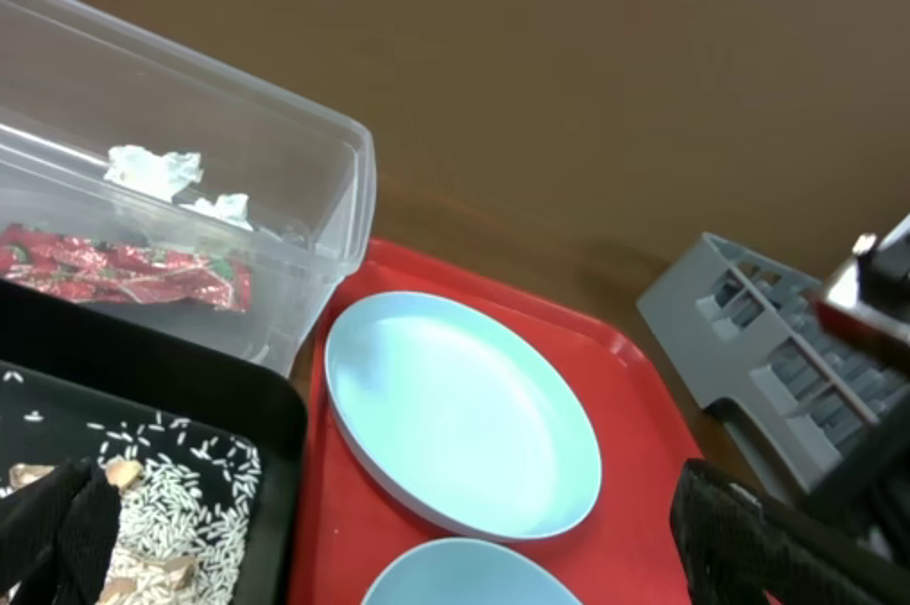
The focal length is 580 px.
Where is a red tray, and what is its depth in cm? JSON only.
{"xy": [615, 561], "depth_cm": 32.7}
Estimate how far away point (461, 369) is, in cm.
40.4
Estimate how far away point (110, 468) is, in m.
0.246
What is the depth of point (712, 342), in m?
0.524
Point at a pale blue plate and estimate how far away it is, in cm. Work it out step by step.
Position in the image: (463, 423)
Opposite edges: (348, 308), (569, 528)
Apparent span = √((569 - 348)² + (528 - 308)²) = 312 px
Physical span ≈ 18.4 cm
Distance = focal length · physical span / apparent span = 580 · 18.4 / 312 = 34.2 cm
